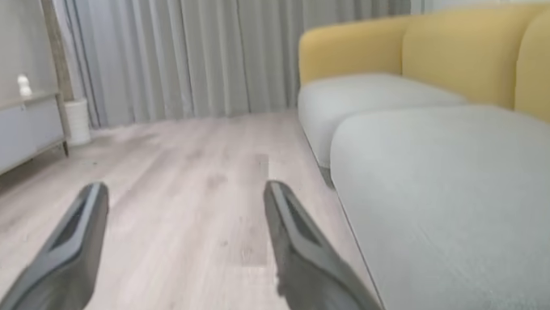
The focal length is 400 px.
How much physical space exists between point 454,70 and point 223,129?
5.382 feet

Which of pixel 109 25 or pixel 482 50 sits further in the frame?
pixel 109 25

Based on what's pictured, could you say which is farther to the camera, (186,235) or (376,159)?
(186,235)

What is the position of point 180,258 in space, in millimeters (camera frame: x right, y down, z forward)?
(-313, 350, 1296)

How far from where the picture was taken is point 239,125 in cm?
317.1

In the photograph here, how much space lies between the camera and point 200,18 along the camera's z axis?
3.460 metres

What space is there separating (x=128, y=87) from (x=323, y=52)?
1.893m

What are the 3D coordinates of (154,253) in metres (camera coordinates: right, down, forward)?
(-0.415, 0.347, 1.330)

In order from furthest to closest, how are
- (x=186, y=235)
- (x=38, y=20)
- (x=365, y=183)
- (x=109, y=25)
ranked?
(x=109, y=25) > (x=38, y=20) > (x=186, y=235) > (x=365, y=183)

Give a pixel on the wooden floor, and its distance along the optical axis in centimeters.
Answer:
(183, 161), 236.2 centimeters

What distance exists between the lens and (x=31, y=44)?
281.5 centimetres

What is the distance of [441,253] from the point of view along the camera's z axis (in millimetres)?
660

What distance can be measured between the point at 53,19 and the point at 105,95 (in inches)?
38.19

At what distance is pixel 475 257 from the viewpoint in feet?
2.062

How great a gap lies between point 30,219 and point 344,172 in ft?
4.584

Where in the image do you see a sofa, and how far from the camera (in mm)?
(507,209), 727 mm

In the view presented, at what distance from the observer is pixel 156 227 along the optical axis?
152.8cm

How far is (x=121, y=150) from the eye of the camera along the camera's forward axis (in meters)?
2.715

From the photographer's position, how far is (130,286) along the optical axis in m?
1.153
